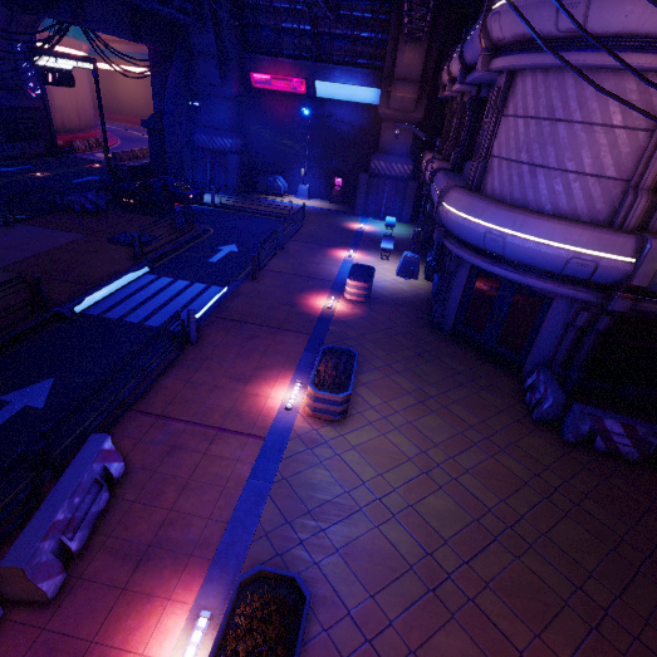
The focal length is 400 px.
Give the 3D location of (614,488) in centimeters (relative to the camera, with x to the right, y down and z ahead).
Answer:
(627, 352, 861)

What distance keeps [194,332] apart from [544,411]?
9.69m

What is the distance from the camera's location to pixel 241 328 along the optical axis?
12928mm

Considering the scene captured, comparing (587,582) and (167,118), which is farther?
(167,118)

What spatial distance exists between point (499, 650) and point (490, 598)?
73 cm

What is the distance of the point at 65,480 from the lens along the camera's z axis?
6.15m

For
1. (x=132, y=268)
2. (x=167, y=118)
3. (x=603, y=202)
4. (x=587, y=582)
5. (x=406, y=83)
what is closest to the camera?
(x=587, y=582)

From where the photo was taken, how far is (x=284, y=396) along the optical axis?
10.1 metres

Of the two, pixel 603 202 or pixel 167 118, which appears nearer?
pixel 603 202

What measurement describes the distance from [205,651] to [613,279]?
10.8 metres

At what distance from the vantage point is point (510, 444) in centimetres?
948

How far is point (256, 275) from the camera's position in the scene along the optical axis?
1708cm

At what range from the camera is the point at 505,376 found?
1224 centimetres

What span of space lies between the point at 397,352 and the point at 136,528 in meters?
8.65

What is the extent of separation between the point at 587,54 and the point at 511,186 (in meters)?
3.01

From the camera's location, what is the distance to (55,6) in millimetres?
19288

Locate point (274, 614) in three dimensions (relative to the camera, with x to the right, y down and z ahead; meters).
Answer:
(-0.67, 3.55, 4.74)

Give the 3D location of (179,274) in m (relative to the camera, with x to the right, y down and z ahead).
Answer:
(-6.15, -2.15, 16.70)

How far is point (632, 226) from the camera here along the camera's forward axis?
30.8 ft

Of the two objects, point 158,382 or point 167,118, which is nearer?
point 158,382

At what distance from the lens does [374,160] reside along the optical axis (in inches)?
1117

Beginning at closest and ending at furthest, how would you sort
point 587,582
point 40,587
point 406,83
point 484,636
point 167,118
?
point 40,587 → point 484,636 → point 587,582 → point 406,83 → point 167,118

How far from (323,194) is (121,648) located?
31830mm
